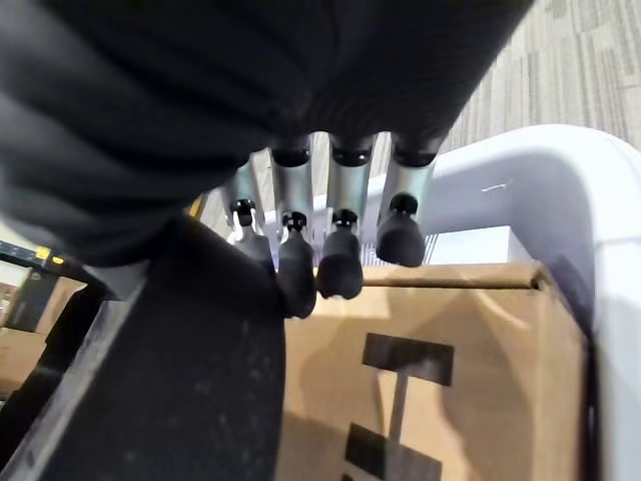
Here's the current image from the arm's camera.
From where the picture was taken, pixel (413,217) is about 11.1cm away.
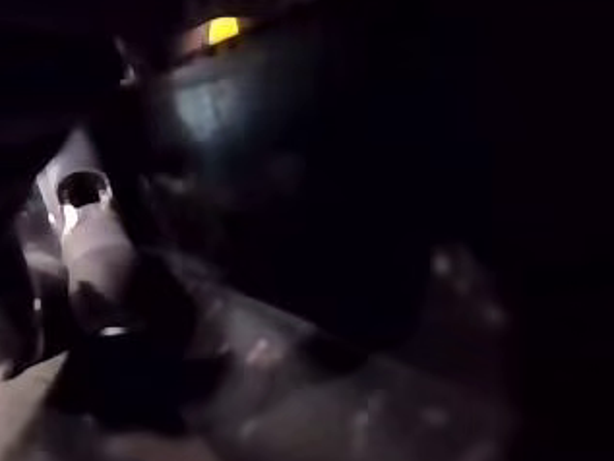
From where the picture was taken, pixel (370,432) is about 8.9cm away.
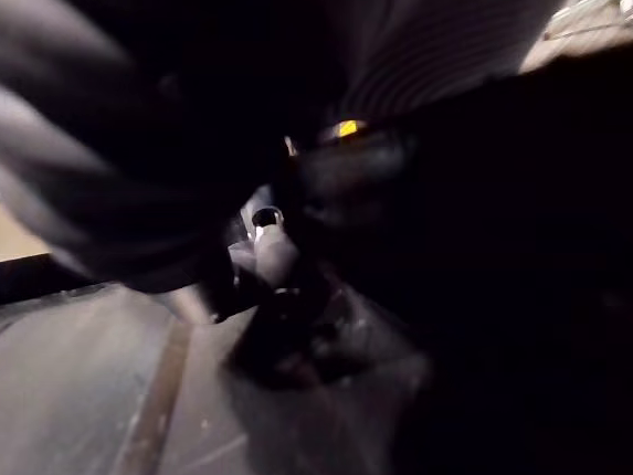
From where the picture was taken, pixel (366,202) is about 11.1cm away.
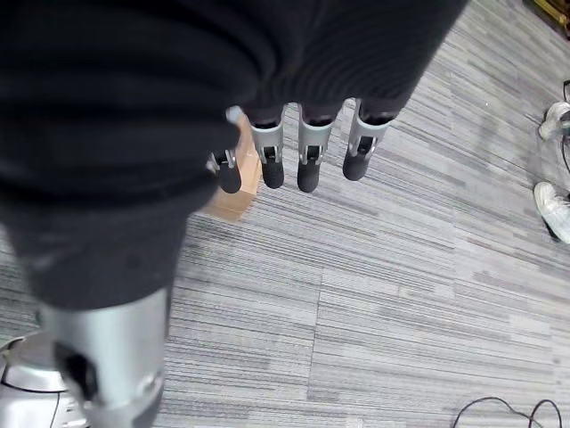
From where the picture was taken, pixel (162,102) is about 5.4cm away.
